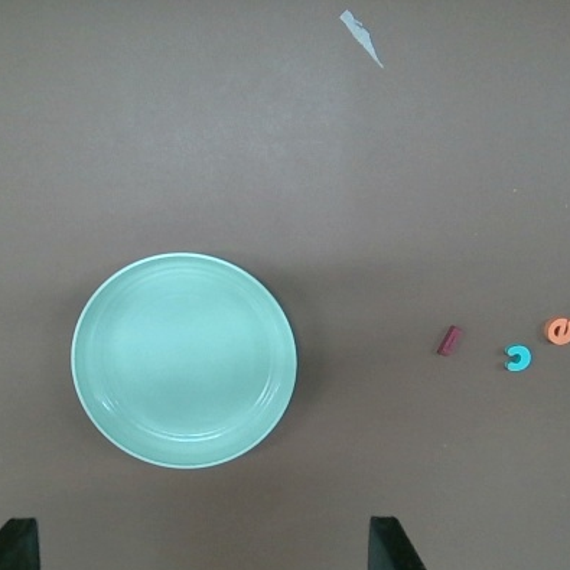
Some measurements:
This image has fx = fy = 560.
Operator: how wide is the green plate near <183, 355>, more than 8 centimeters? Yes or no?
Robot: yes
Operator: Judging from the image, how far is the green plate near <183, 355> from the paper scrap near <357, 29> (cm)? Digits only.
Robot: 31
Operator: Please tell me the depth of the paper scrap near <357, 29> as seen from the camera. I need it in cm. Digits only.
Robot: 46
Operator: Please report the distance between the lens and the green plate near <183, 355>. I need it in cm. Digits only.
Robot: 51
